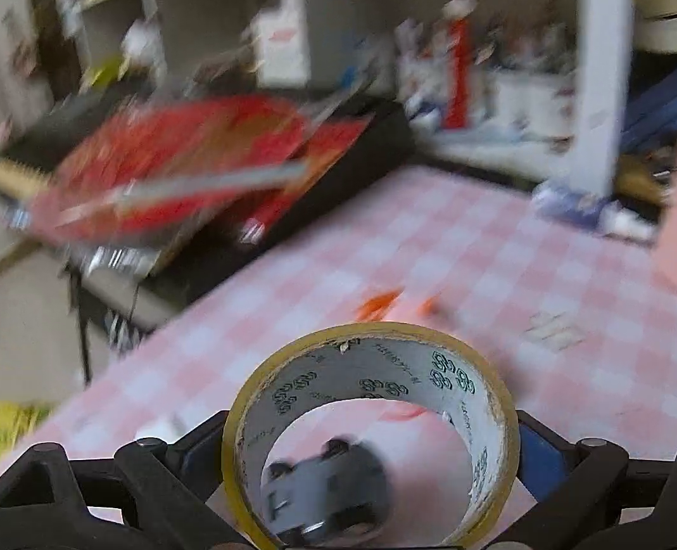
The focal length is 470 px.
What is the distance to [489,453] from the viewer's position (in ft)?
0.384

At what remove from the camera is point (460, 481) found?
0.729ft

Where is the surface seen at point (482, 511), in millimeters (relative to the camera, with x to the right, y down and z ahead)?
(34, 56, 99)

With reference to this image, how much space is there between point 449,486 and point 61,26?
2244 mm

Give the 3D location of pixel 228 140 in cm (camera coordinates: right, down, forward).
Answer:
(-12.3, -14.9, 50.3)

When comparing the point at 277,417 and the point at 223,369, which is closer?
the point at 277,417

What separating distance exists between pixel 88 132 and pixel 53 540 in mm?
826

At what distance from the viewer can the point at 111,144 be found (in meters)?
0.562

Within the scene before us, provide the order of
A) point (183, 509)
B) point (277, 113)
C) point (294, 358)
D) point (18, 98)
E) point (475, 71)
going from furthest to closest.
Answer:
point (18, 98), point (475, 71), point (277, 113), point (294, 358), point (183, 509)

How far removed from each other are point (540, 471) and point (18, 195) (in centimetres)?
82.5

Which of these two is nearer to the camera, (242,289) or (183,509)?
(183,509)

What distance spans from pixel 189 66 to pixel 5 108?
1614mm

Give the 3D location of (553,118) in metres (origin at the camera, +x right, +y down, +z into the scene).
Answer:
(0.278, -0.210, 0.554)

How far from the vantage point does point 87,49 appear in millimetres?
1027

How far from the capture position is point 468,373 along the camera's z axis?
0.424 ft

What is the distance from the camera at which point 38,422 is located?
1090 millimetres

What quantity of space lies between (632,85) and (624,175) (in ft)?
0.354

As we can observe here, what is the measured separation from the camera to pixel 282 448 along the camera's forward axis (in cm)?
25.1

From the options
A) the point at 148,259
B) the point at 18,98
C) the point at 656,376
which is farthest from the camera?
the point at 18,98

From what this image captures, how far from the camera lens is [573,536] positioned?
5.6 cm

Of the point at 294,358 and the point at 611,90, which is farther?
the point at 611,90

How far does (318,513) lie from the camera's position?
0.175 metres

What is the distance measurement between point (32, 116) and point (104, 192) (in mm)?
2077
